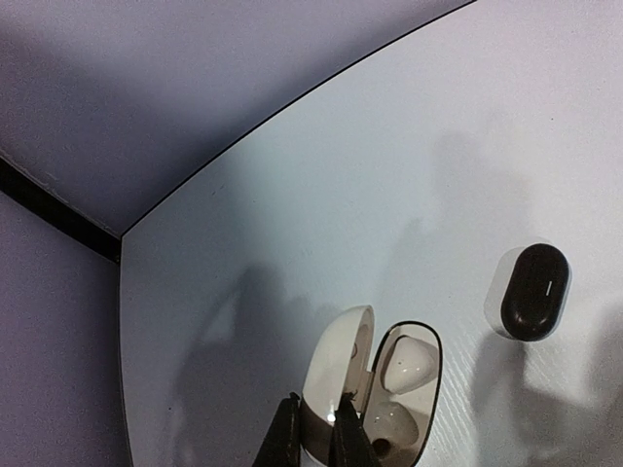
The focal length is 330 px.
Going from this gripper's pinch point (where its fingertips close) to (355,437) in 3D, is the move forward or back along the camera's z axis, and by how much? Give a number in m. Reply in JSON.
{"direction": "back", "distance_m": 0.024}

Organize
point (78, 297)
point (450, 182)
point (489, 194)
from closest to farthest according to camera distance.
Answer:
point (489, 194) < point (450, 182) < point (78, 297)

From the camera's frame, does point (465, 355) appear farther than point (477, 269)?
No

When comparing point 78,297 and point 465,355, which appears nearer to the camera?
point 465,355

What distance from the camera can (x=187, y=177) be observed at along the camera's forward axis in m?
0.522

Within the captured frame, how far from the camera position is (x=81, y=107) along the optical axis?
37.3cm

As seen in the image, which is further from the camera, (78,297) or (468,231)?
(78,297)

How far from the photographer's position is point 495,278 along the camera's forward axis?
0.691 ft

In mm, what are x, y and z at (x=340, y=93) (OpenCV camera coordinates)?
(47, -180, 401)

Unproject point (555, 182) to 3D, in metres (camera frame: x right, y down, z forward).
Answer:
(0.205, -0.042, 0.216)

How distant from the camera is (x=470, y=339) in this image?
0.658 feet

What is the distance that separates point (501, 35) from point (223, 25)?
360mm

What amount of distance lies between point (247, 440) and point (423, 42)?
498mm

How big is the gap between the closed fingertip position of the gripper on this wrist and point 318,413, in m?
0.011

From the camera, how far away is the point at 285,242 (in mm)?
322

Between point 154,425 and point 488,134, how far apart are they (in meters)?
0.439

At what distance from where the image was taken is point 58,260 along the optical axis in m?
0.445

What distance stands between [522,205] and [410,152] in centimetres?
12.0

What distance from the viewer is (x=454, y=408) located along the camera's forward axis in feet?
0.601

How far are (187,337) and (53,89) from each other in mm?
377

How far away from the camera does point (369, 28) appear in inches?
16.75

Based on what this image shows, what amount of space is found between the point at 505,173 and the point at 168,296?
0.373 meters

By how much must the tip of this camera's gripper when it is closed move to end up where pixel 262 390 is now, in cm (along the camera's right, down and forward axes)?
(-3.6, 7.5, 16.3)

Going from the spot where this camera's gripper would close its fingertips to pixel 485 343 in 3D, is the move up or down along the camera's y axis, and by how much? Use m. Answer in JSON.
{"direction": "down", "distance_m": 0.020}

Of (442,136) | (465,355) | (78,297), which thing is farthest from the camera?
(78,297)

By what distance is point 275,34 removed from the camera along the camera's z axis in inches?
15.67

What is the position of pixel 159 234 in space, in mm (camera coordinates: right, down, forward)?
(-204, 1, 443)
